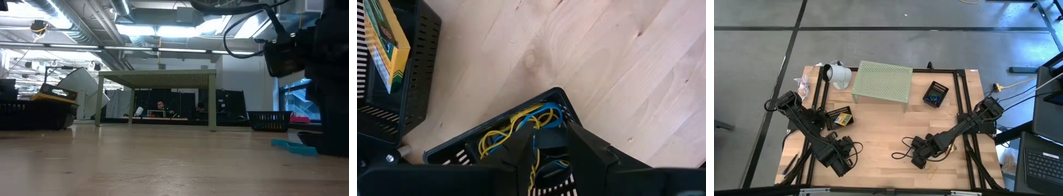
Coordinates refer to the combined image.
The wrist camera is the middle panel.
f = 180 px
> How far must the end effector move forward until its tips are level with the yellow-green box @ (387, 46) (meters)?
Approximately 0.069 m.
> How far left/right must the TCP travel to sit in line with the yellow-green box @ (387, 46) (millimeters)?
Left: 143 mm.
